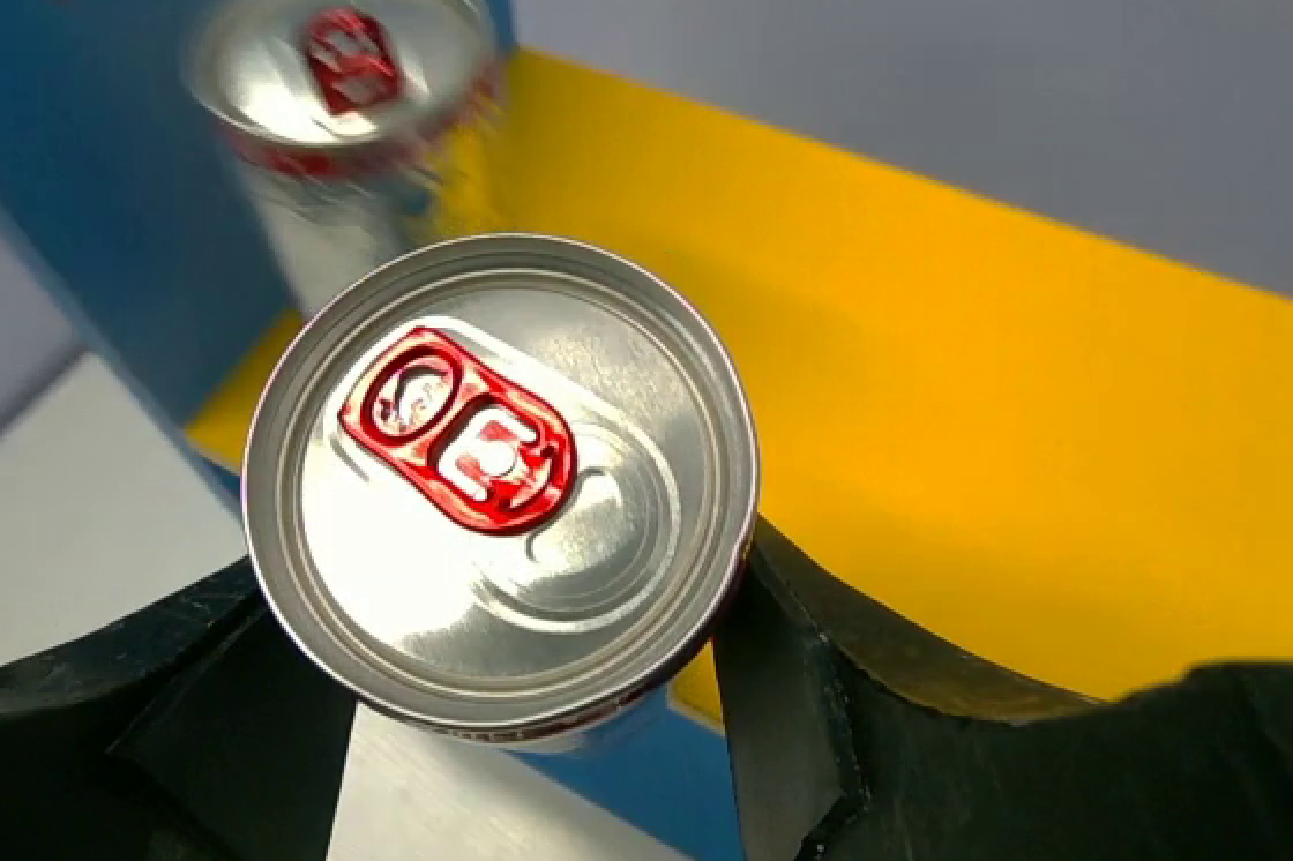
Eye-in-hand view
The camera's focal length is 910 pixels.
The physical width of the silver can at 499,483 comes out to 2.0 inches.
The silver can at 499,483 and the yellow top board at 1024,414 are 8.7 inches apart.
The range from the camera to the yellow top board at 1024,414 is 10.3 inches.
